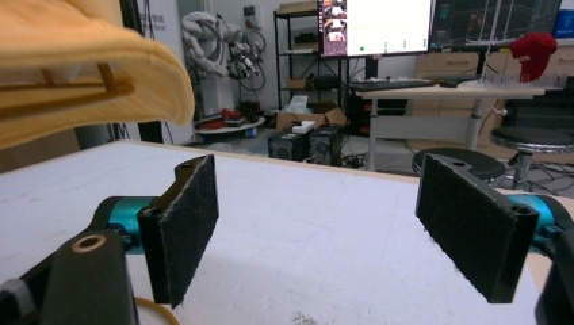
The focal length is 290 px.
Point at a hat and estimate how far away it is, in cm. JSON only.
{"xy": [532, 49], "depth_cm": 119.3}
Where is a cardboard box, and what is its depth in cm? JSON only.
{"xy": [328, 114], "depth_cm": 262.9}
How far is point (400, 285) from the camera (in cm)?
25.7
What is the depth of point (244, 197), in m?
0.429
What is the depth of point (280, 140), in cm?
172.3
